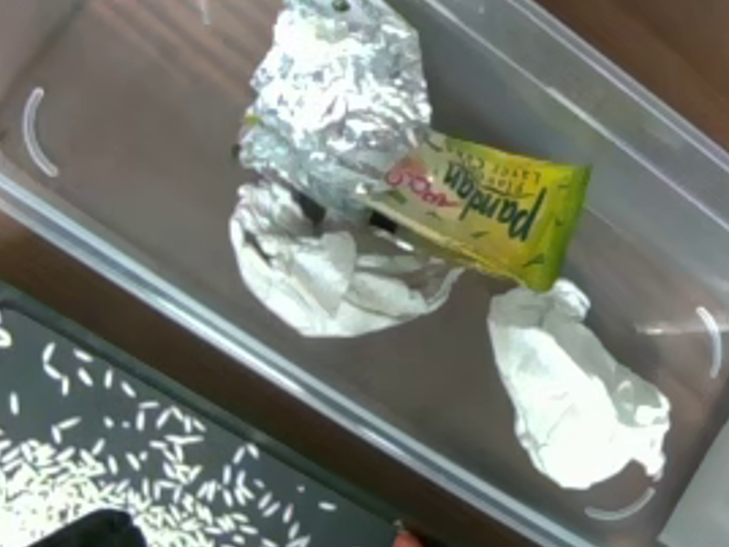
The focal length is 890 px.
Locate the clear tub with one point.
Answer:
(61, 23)

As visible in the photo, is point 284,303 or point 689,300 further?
point 689,300

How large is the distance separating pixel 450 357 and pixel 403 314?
3.9 cm

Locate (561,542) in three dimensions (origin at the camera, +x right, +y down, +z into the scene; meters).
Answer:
(0.063, 0.086, 0.277)

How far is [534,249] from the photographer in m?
0.308

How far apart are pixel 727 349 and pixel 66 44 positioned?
28.8cm

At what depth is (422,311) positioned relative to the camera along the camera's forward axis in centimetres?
32.3

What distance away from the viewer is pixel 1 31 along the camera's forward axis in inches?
12.32

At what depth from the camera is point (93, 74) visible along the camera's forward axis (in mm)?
344

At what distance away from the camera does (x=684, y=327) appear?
36.5cm

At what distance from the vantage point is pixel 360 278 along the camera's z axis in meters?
0.309

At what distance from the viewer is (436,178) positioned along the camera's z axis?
1.050ft

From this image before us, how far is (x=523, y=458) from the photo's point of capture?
35.0 cm

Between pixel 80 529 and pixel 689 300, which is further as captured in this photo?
pixel 689 300

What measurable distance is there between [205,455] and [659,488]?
0.182m

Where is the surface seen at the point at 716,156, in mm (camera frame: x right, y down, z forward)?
(115, -38, 273)

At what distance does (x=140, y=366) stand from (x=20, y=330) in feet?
0.131

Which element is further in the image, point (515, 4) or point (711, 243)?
point (711, 243)
